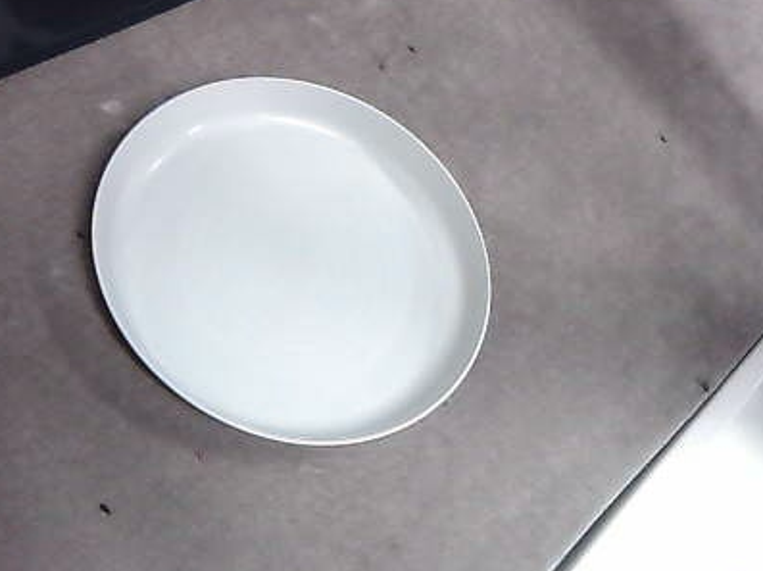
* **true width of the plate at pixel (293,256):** 18.9 cm
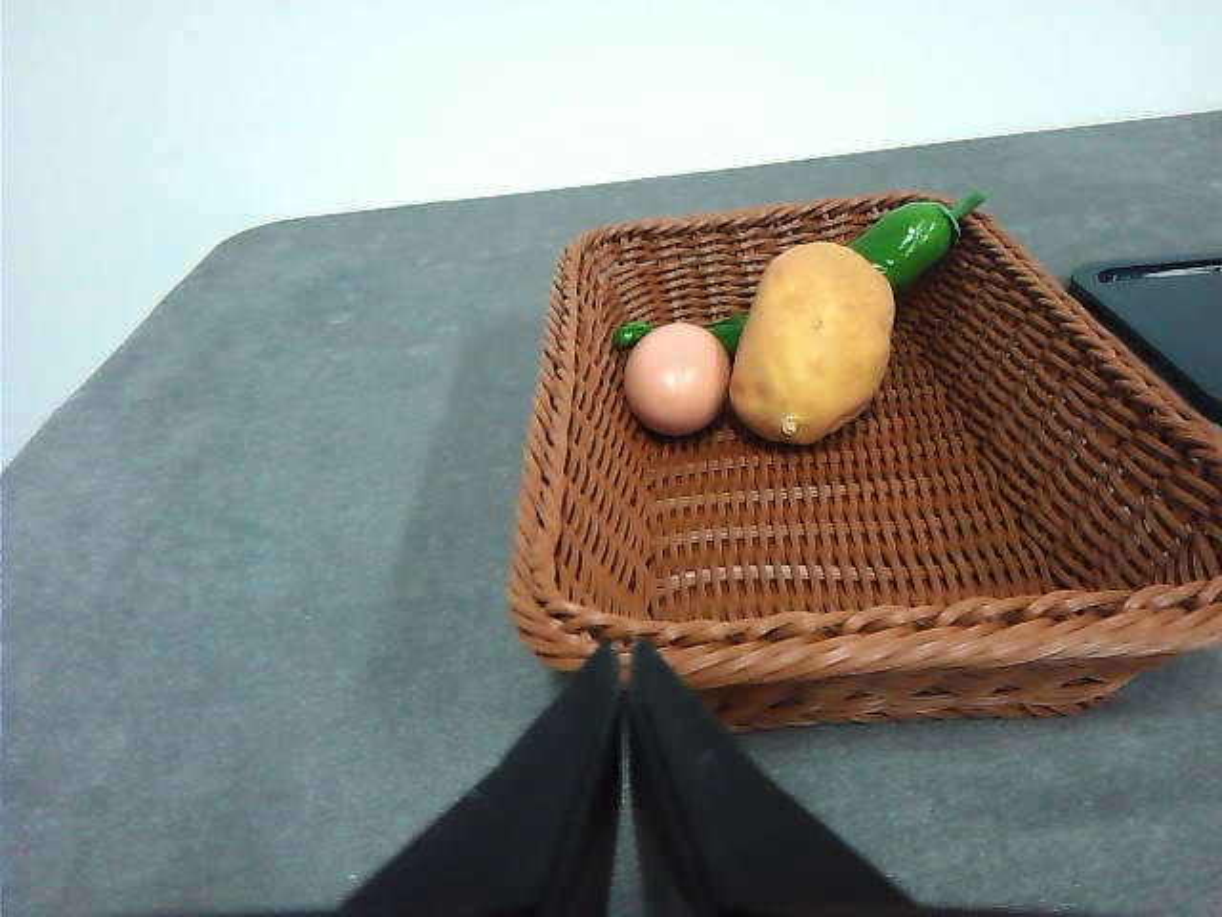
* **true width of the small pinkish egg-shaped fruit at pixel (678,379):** 4.1 cm
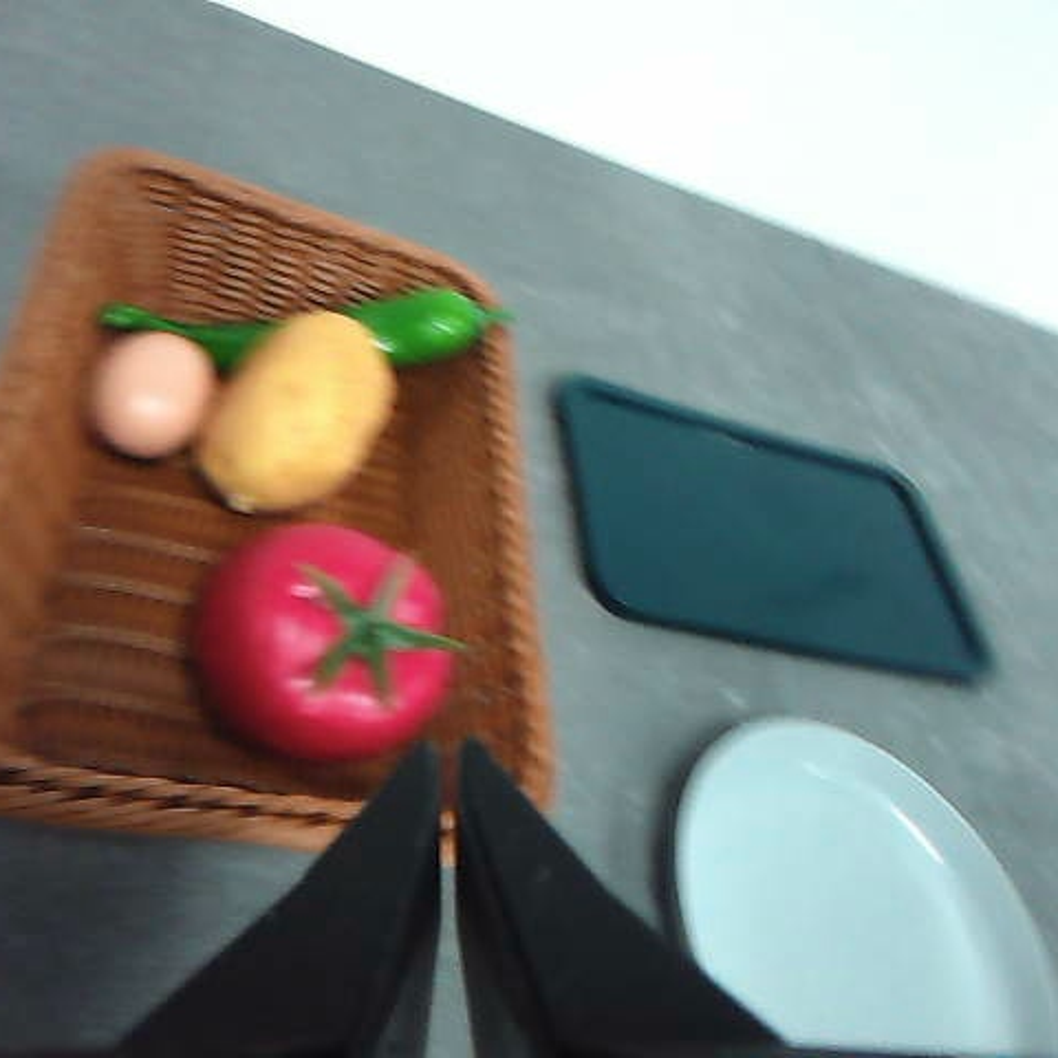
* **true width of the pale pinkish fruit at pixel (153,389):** 4.1 cm
